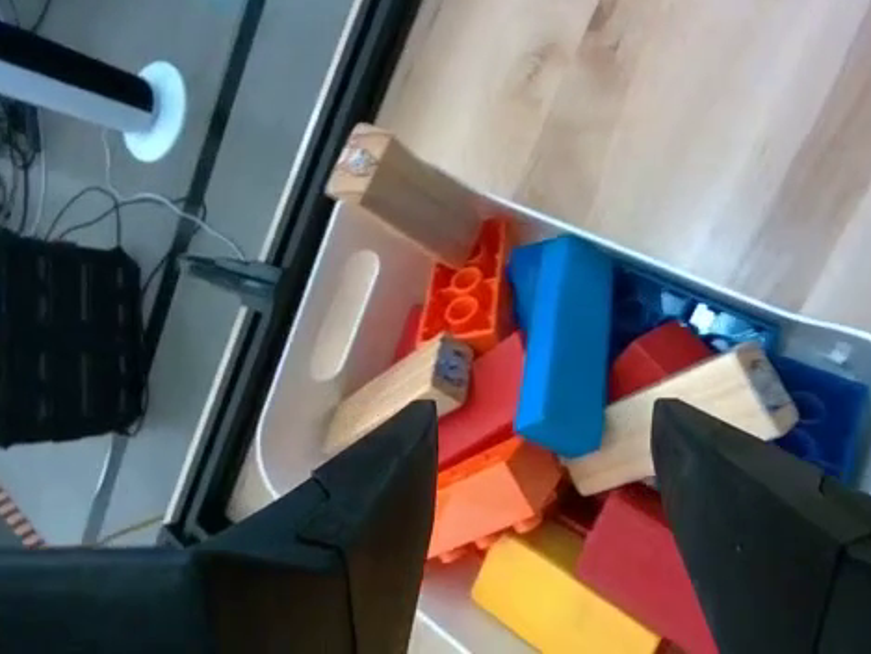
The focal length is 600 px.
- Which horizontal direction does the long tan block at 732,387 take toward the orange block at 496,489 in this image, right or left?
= left
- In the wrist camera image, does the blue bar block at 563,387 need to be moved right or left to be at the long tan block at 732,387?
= right
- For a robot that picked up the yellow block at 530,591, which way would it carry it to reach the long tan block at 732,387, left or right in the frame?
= right
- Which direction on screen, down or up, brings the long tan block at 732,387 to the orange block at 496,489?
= down
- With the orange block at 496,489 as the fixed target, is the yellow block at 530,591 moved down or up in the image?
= up
